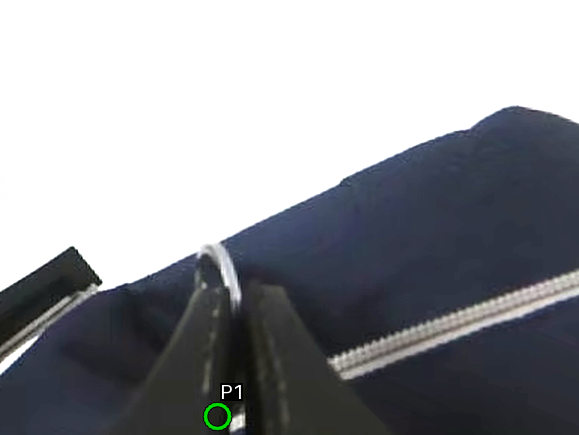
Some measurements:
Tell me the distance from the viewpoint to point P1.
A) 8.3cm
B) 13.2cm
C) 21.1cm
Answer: A
